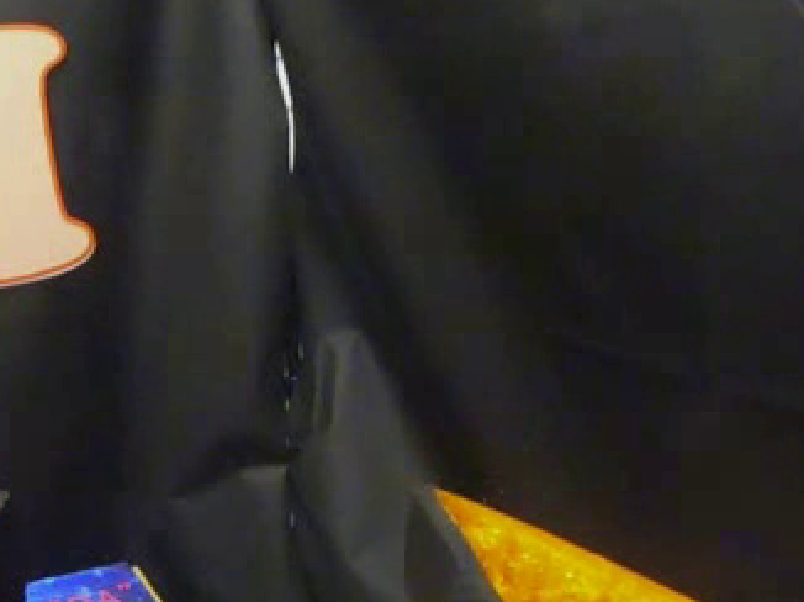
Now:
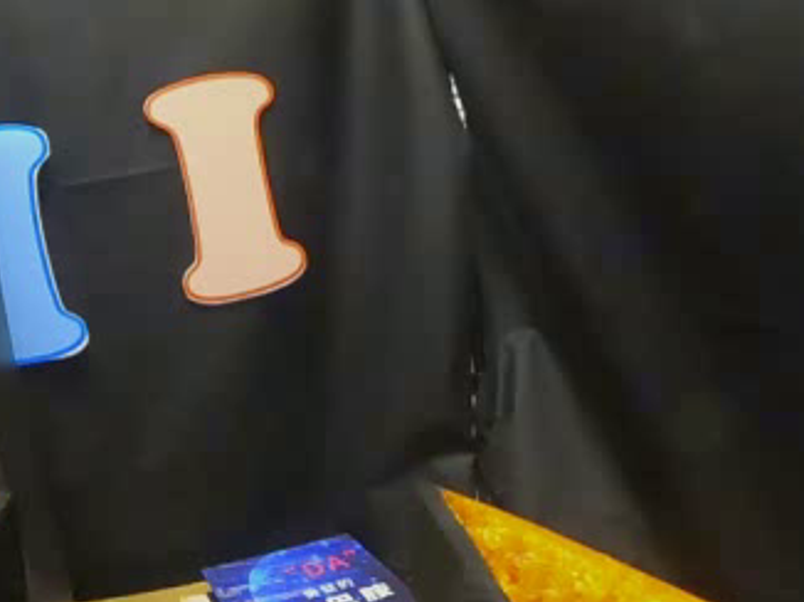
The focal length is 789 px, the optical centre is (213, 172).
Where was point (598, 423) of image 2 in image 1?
[420, 442]
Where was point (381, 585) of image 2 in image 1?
out of view
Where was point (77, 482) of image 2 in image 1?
out of view
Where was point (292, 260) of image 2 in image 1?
[78, 241]
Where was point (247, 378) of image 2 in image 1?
[25, 373]
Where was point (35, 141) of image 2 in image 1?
out of view
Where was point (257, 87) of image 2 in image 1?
[47, 43]
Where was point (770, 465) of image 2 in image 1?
[620, 511]
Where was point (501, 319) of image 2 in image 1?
[320, 317]
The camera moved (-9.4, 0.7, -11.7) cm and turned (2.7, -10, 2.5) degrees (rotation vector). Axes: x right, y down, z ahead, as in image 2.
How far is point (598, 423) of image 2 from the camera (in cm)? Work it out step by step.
In image 1: (420, 442)
Lens distortion: too large to triangulate
Estimated depth ~ 81.5 cm
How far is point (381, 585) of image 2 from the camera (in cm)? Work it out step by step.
In image 1: out of view, so can't triangulate
Estimated depth ~ 64.6 cm
